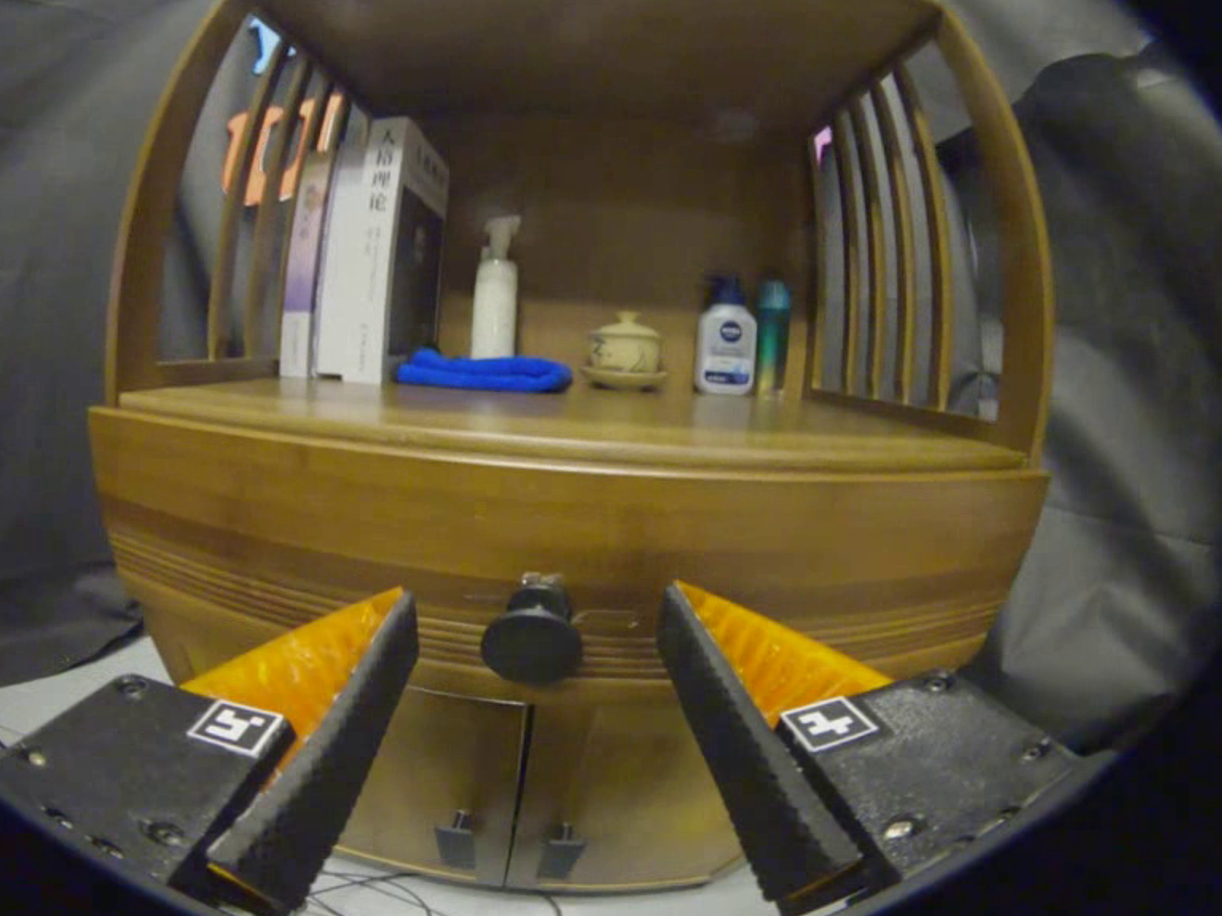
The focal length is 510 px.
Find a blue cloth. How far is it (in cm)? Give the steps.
Pixel: (515, 373)
Endpoints: (400, 365), (571, 380)
Size in the image = sqrt((571 - 400)^2 + (380 - 365)^2) = 172 px
True size ≈ 14.2 cm
Depth = focal length * true size / size in the image = 510 * 14.2 / 172 = 42.1 cm
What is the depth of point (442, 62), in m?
0.400
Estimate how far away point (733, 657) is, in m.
0.101
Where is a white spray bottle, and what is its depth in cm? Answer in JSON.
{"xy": [494, 309], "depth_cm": 50.0}
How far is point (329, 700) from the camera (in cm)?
8.1
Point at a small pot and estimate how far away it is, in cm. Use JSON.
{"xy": [622, 341], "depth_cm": 46.6}
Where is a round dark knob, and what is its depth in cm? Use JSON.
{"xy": [529, 636], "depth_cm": 16.2}
